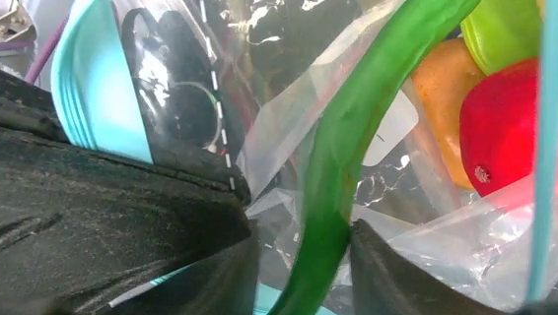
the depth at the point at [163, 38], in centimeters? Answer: 43.0 cm.
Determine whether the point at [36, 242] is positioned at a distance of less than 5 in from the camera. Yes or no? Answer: Yes.
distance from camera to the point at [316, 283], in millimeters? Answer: 129 mm.
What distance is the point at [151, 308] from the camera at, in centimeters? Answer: 7.3 cm.
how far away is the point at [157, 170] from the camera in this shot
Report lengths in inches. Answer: 3.3 in.
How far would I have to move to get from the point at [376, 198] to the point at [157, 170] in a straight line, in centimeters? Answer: 27.8 cm.
